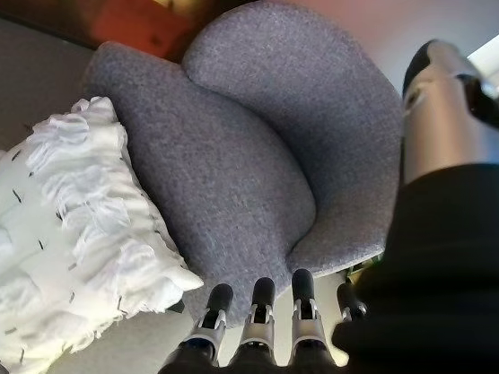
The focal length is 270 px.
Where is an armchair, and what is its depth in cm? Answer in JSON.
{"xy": [267, 152], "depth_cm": 76.8}
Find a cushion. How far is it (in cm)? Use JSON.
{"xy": [69, 231], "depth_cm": 39.0}
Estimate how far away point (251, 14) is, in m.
0.62
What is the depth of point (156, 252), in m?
0.43
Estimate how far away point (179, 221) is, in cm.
48.4
